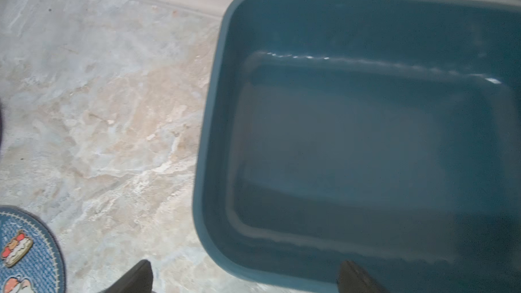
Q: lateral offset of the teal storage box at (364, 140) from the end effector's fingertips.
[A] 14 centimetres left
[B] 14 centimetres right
B
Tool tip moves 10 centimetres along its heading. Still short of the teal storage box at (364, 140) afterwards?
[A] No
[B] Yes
B
